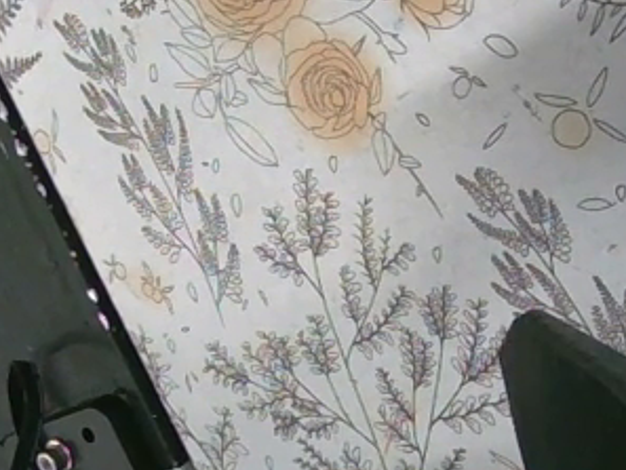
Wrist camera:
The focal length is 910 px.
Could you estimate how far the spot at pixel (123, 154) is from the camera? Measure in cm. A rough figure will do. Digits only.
29
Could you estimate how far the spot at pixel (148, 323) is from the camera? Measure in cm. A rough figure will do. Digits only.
31
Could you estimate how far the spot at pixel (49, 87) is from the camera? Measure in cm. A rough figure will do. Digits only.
30
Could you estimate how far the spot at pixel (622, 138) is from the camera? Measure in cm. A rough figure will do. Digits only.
21
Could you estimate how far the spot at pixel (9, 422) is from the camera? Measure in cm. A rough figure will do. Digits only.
35
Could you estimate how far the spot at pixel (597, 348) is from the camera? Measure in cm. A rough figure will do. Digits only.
13
